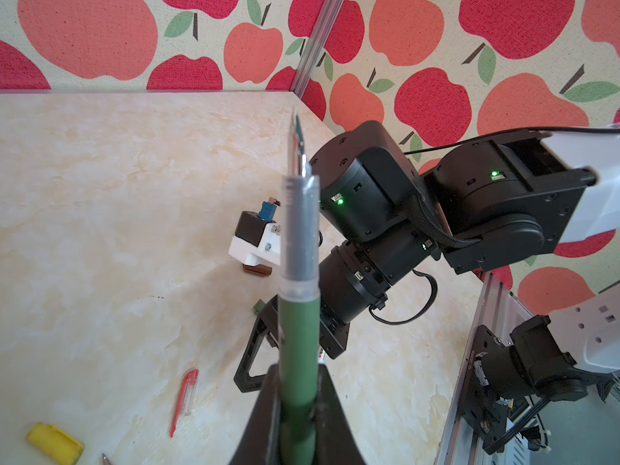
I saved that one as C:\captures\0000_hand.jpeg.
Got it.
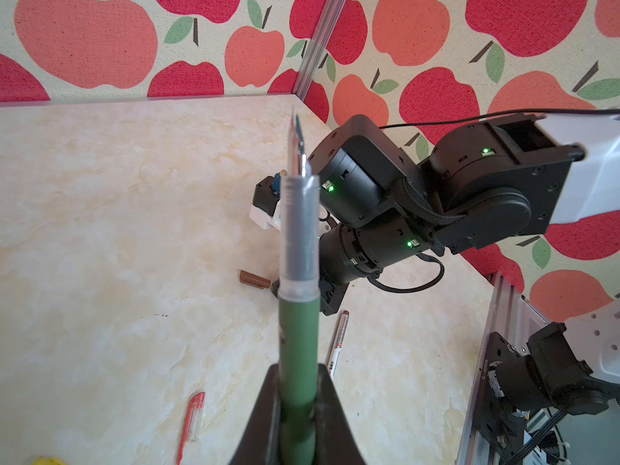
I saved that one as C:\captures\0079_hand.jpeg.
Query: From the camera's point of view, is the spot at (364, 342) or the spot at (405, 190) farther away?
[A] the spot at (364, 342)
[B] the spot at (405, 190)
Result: [A] the spot at (364, 342)
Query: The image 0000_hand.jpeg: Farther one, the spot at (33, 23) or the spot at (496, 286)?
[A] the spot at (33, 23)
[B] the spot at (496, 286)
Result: [B] the spot at (496, 286)
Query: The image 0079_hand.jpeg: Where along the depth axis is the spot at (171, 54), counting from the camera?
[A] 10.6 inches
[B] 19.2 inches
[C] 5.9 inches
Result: [B] 19.2 inches
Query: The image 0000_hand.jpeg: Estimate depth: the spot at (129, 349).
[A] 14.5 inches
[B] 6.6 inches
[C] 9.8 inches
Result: [C] 9.8 inches
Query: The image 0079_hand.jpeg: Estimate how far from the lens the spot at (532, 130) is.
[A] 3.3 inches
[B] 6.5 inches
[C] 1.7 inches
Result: [B] 6.5 inches
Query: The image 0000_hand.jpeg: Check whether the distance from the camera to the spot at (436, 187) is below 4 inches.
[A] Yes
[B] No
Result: [B] No
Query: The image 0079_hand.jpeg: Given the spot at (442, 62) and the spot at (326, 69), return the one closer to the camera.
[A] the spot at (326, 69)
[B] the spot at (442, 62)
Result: [B] the spot at (442, 62)
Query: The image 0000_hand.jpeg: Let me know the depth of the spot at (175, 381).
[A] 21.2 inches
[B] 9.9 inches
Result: [B] 9.9 inches
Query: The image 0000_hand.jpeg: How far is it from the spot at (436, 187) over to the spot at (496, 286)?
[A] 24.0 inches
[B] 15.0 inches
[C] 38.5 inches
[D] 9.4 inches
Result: [A] 24.0 inches
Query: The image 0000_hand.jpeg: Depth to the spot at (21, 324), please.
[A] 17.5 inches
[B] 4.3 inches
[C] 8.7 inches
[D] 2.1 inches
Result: [C] 8.7 inches
